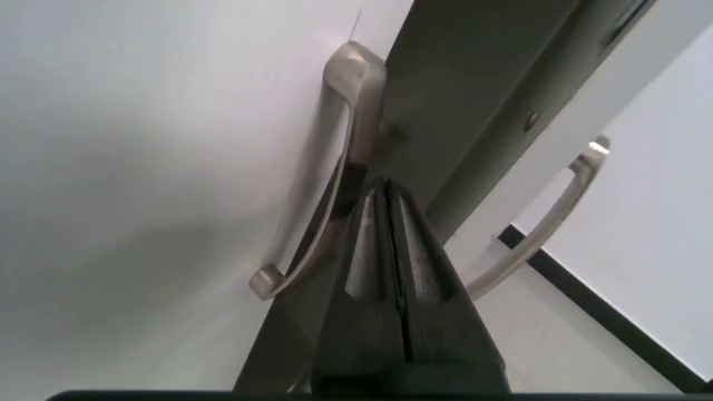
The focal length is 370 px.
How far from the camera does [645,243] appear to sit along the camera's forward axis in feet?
3.295

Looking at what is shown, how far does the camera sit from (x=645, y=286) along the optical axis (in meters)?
1.027
